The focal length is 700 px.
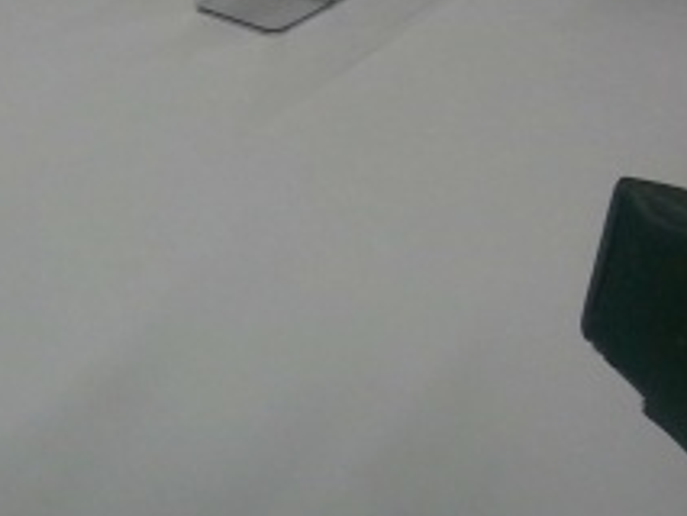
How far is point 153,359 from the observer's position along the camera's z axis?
0.189 meters

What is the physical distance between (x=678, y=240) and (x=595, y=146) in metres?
0.205

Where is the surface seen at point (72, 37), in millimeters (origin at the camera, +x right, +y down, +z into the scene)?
(-139, -114, 339)

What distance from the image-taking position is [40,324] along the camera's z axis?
0.196 metres

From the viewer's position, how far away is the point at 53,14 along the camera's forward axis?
362 mm

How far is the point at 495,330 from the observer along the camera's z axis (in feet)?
0.670

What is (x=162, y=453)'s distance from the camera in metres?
0.168

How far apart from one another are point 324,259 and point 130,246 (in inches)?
2.49

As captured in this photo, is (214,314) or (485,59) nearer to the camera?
(214,314)

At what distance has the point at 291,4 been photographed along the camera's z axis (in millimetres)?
346

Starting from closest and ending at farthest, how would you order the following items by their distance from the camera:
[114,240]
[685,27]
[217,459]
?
[217,459] → [114,240] → [685,27]

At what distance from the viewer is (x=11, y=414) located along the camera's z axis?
0.566 ft

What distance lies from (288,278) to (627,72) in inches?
7.27

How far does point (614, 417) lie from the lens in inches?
7.28

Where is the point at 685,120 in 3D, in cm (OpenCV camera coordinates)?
(12.5, -5.2, 28.7)

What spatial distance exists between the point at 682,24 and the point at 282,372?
0.882 ft

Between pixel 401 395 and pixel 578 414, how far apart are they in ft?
0.138

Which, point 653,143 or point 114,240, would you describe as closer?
point 114,240

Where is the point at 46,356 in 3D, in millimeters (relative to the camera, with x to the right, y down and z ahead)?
(-84, 28, 187)

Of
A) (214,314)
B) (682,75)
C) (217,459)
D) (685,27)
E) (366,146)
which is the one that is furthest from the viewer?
(685,27)

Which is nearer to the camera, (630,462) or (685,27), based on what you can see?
(630,462)

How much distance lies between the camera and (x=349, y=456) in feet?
0.562

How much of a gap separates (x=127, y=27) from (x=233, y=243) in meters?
0.184
